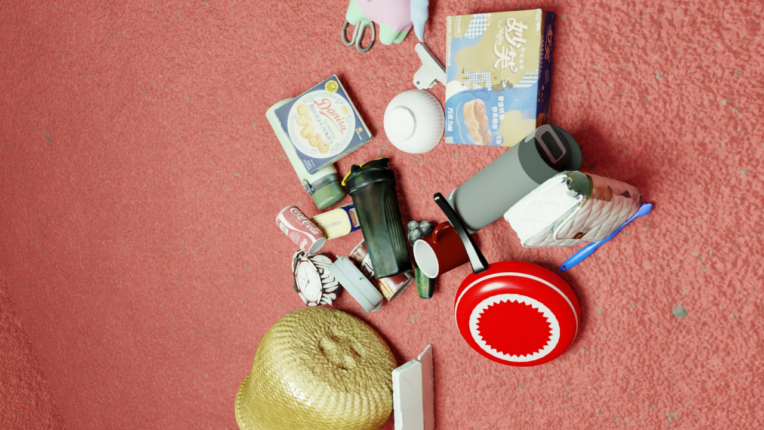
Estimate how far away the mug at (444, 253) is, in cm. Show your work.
Opposite edges: (415, 261), (460, 239)
Real size across the line of sight ~ 8.9 cm
Apparent size = sqrt((460 - 415)**2 + (261 - 239)**2) = 50 px
Focal length ~ 550 px
Depth = focal length * real size / apparent size = 550 * 8.9 / 50 = 97.9 cm
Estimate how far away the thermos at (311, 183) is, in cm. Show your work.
Opposite edges: (274, 104), (334, 204)
Real size across the line of sight ~ 24.1 cm
Apparent size = sqrt((334 - 274)**2 + (204 - 104)**2) = 117 px
Depth = focal length * real size / apparent size = 550 * 24.1 / 117 = 113.3 cm
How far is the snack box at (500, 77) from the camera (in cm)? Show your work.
Opposite edges: (500, 12), (500, 145)
Real size across the line of sight ~ 21.4 cm
Apparent size = 145 - 12 = 133 px
Depth = focal length * real size / apparent size = 550 * 21.4 / 133 = 88.5 cm
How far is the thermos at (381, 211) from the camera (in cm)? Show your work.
Opposite edges: (365, 163), (392, 276)
Real size across the line of sight ~ 22.0 cm
Apparent size = sqrt((392 - 365)**2 + (276 - 163)**2) = 116 px
Depth = focal length * real size / apparent size = 550 * 22.0 / 116 = 104.3 cm
